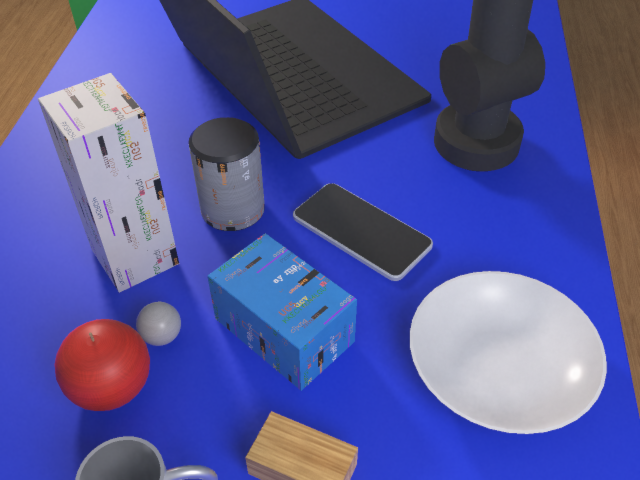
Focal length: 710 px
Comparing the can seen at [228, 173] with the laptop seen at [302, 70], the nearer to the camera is the can.
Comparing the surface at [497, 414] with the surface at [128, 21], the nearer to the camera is the surface at [497, 414].
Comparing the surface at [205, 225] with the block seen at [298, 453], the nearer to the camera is the block seen at [298, 453].
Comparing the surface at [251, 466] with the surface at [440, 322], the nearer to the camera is the surface at [251, 466].
